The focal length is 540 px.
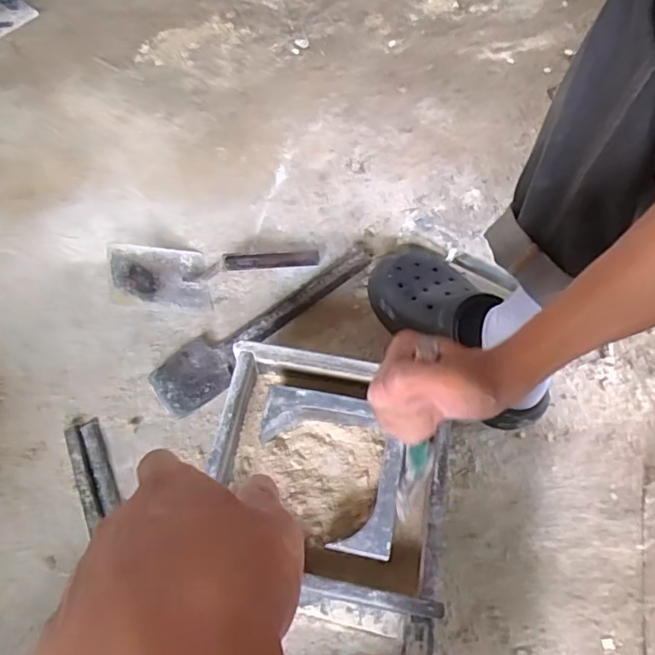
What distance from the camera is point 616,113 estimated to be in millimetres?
471

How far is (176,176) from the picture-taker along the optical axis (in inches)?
33.68

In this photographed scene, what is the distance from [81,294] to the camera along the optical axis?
78.1 centimetres

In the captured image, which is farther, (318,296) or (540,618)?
(318,296)

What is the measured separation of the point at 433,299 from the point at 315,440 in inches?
8.95

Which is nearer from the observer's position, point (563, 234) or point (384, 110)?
point (563, 234)

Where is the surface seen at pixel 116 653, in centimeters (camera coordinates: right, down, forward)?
(-4.6, 7.1, 11.8)

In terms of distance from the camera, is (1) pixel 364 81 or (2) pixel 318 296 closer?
(2) pixel 318 296

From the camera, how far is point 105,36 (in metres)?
1.061

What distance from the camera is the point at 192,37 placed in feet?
3.476

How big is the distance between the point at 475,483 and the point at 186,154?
0.666 meters

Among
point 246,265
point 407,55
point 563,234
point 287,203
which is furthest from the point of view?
point 407,55

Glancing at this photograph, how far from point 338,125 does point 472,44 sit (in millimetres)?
336

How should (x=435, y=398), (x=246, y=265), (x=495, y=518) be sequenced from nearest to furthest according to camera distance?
(x=435, y=398), (x=495, y=518), (x=246, y=265)

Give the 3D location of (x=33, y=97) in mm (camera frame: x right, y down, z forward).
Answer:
(-529, -412, 973)

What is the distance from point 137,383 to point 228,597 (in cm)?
62.9

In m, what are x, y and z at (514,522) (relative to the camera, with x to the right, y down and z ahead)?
(0.213, 0.221, 0.617)

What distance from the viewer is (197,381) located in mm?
688

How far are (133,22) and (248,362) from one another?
893 mm

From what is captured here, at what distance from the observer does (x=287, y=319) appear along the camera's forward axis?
2.404ft

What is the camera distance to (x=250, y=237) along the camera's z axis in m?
0.806

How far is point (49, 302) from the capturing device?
0.773 m

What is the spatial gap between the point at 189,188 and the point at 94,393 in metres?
0.340
